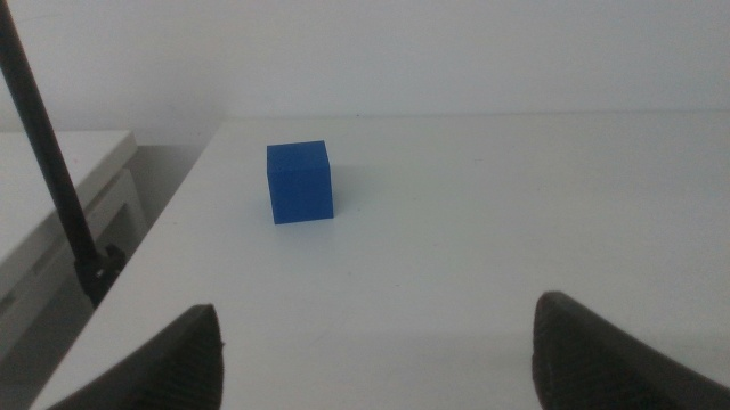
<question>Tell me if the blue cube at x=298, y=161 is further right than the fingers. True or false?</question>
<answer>false</answer>
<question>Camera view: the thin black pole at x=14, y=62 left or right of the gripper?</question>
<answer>left</answer>
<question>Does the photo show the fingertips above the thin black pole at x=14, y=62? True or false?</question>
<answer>false</answer>
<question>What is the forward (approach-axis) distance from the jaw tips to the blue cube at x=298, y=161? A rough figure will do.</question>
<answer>0.32 m</answer>
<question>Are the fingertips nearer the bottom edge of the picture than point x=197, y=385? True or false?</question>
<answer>false</answer>
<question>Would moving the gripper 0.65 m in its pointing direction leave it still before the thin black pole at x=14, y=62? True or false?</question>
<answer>false</answer>
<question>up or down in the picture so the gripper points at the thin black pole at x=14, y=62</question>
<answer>up</answer>
